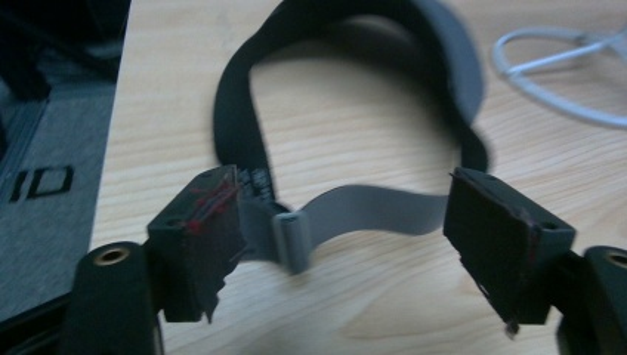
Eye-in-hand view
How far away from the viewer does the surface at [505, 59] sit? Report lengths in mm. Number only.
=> 270
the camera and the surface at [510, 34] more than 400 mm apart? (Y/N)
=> N.
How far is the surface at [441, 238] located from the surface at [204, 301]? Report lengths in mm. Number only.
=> 120
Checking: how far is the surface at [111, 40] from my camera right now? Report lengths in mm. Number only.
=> 1317
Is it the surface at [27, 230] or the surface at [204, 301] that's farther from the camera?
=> surface at [27, 230]
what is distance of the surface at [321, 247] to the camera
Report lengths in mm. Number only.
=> 150
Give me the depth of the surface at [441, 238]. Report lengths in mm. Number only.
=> 156
